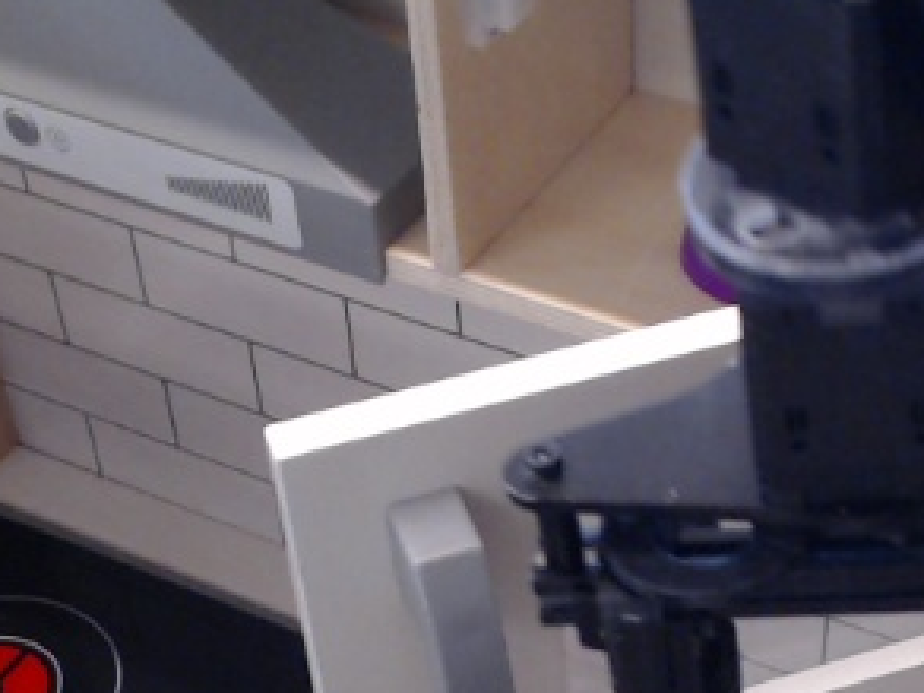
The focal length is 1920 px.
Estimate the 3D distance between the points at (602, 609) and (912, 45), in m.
0.096
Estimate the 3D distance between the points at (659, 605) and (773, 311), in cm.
5.3
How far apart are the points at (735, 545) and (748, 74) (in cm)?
8.3
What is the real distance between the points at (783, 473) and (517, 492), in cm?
4.0
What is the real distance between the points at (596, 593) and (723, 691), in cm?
4.2
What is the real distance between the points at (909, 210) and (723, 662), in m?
0.105
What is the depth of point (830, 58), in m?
0.211
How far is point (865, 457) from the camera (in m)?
0.256
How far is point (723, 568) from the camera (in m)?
0.284
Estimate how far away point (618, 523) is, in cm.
28.3
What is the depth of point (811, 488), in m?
0.260
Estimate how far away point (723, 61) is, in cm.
22.3
